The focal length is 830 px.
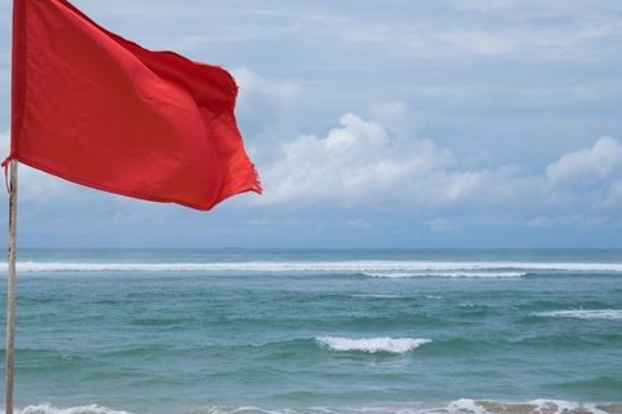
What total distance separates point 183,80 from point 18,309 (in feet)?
69.0

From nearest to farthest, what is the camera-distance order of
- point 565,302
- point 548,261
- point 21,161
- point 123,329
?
point 21,161
point 123,329
point 565,302
point 548,261

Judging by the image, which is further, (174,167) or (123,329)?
(123,329)

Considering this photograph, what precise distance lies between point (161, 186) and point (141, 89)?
0.66m

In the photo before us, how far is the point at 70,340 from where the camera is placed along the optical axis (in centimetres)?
1871

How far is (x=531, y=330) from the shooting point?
21.2 meters

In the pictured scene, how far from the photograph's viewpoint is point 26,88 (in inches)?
196

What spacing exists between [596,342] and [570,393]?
242 inches

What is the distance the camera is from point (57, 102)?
5.09m

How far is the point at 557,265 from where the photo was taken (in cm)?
6141

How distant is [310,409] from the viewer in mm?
12201

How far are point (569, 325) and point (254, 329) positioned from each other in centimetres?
846

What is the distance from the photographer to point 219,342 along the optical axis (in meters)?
18.5

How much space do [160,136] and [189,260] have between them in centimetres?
6493

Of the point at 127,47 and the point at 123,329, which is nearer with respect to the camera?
the point at 127,47

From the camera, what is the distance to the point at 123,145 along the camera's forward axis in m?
5.34

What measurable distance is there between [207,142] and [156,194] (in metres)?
0.55

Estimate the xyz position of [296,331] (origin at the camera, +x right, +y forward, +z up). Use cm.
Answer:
(-38, 2079, -313)

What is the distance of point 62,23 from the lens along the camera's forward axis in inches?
202

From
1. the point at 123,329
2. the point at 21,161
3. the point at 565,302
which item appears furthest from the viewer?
the point at 565,302

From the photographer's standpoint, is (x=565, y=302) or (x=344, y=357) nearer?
(x=344, y=357)

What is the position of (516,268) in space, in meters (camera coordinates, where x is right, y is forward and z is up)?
(13.67, 55.49, -4.09)

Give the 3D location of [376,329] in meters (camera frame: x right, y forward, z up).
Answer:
(1.70, 21.65, -3.19)
